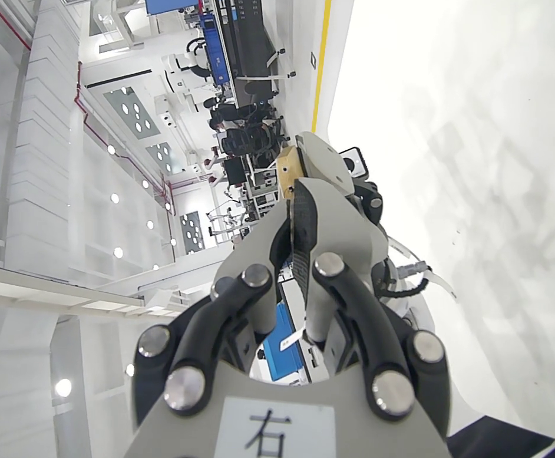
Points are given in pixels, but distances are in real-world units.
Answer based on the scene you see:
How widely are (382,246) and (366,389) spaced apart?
0.171 metres

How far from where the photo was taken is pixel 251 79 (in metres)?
2.829

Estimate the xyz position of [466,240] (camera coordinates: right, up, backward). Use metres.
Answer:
(0.228, -0.014, -0.341)

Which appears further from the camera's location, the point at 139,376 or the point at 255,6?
the point at 255,6

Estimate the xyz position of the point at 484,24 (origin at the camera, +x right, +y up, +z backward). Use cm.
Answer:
(17.5, 17.0, -21.4)

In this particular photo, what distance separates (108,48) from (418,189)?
562.3 cm

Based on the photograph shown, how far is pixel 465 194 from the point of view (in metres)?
0.314

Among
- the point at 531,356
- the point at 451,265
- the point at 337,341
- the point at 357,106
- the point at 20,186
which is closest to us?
the point at 337,341

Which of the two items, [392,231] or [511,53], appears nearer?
[511,53]

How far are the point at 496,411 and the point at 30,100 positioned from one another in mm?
4977

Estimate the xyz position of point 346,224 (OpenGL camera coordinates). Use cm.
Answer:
(2.5, 0.2, -10.4)

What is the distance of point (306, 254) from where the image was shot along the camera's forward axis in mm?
106

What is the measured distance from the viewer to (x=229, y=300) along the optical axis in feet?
0.267

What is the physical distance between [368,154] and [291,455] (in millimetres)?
501

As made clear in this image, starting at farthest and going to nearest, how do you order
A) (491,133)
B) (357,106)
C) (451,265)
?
(357,106), (451,265), (491,133)

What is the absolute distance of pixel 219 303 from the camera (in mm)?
80

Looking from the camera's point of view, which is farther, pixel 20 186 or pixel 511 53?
pixel 20 186

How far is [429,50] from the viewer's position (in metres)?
0.282

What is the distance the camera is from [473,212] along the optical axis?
0.313m

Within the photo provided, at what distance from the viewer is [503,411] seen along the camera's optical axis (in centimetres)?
39.3

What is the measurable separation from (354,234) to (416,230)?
1.273ft

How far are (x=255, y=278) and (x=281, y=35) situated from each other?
3368 millimetres

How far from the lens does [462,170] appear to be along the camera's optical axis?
30.3 cm
